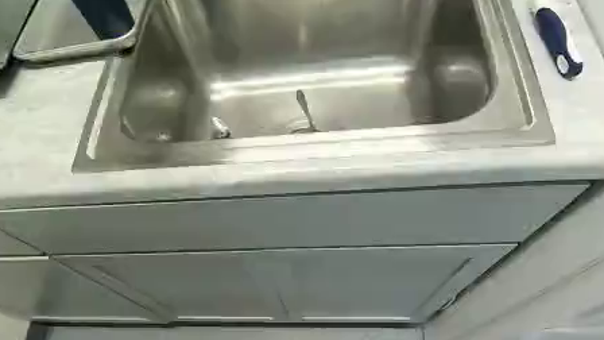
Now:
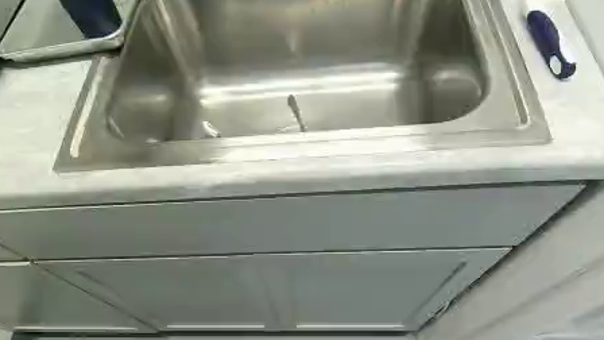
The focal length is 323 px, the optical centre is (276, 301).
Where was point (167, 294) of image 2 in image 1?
[178, 287]
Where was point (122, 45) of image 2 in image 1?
[133, 45]
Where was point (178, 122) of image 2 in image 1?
[189, 118]
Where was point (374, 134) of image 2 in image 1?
[380, 134]
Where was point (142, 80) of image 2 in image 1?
[153, 77]
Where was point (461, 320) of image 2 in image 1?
[467, 313]
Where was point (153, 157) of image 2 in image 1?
[166, 157]
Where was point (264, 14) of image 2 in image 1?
[274, 9]
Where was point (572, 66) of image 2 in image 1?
[579, 66]
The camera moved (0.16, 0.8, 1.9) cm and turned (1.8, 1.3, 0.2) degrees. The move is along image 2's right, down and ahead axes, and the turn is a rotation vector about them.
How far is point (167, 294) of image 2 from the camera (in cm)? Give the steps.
Match in image 1: (178, 287)
Lens distortion: small
Without the rotation = (178, 287) rotated by (-1.8, -1.3, -0.2) degrees = (170, 297)
Shift in x = 170 - 167 = 3 px, too small to triangulate
Depth: about 80.1 cm
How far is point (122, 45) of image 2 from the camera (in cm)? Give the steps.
Match in image 1: (133, 45)
Lens distortion: small
Without the rotation = (133, 45) rotated by (-1.8, -1.3, -0.2) degrees = (127, 59)
Shift in y = 59 - 45 = 14 px
Pixels from centre = 59 - 301 = -242 px
Depth = (focal length * move down - pixels from centre * move ahead) / shift = (323 * 0.8 - (-242) * 1.9) / 14 = (258.4 - (-459.8)) / 14 = 718.2 / 14 = 51.3 cm
